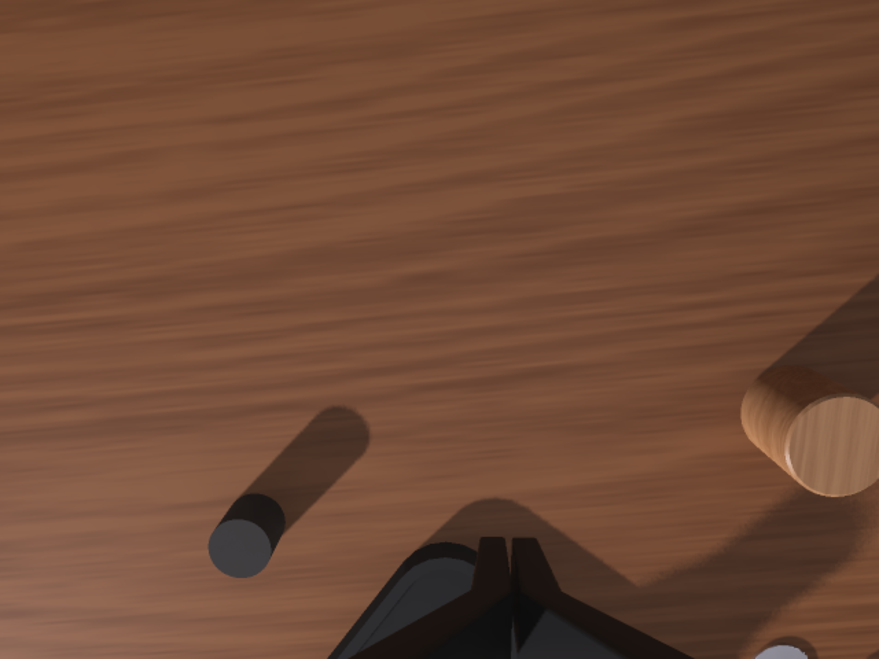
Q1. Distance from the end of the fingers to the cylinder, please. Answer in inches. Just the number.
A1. 5.4

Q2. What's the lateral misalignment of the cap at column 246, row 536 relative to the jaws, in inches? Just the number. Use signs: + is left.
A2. 3.1

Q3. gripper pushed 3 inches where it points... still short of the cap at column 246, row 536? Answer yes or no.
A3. yes

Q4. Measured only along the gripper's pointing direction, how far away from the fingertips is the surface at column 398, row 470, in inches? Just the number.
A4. 5.3

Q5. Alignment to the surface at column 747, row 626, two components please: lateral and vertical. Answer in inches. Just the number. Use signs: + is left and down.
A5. (-3.9, 3.5)

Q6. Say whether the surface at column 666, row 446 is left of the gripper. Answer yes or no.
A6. no

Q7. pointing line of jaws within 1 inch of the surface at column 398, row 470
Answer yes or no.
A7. no

